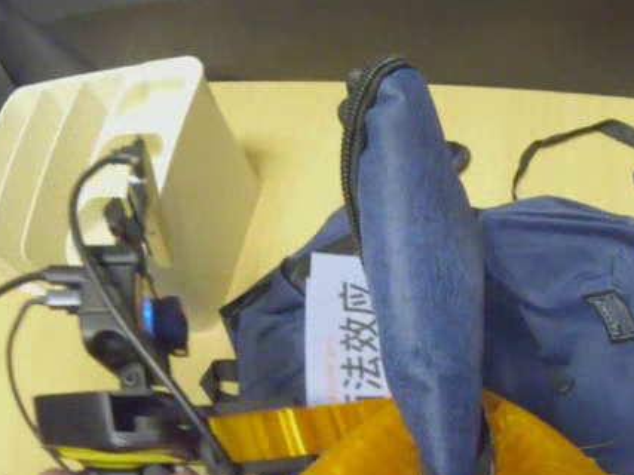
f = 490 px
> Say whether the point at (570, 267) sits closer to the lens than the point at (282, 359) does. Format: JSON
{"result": true}
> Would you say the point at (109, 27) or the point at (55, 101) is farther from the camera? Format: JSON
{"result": "point at (109, 27)"}
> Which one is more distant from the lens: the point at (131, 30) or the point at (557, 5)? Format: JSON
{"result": "point at (131, 30)"}
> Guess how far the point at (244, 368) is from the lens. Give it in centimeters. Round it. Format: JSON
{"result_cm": 44}
